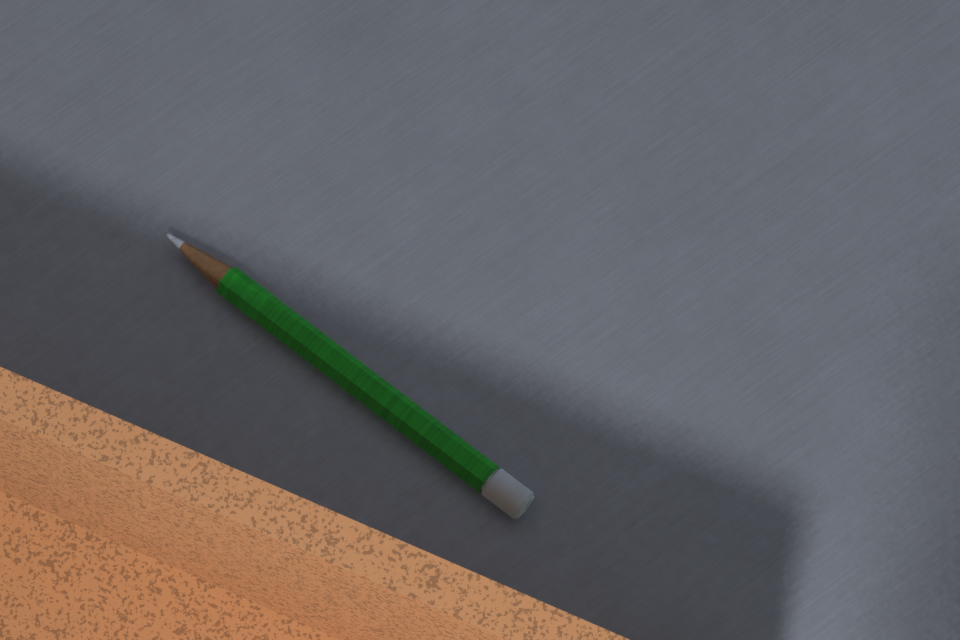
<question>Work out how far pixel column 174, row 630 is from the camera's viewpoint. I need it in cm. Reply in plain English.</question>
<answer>Depth: 114.8 cm.</answer>
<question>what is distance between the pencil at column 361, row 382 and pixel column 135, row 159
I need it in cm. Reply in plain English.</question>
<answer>Just about 10.3 cm.</answer>
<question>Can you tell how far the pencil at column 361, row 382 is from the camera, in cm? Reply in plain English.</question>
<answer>Its depth is about 116.1 cm.</answer>
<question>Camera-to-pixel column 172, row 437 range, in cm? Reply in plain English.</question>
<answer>Close to 116.7 cm.</answer>
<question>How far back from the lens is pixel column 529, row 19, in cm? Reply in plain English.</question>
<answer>It's about 120.2 cm away.</answer>
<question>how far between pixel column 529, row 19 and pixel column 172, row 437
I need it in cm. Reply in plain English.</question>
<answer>Looks like 17.3 cm.</answer>
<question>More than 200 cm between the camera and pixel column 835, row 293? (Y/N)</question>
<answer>N</answer>
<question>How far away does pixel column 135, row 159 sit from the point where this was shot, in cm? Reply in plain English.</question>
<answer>Roughly 119.1 cm.</answer>
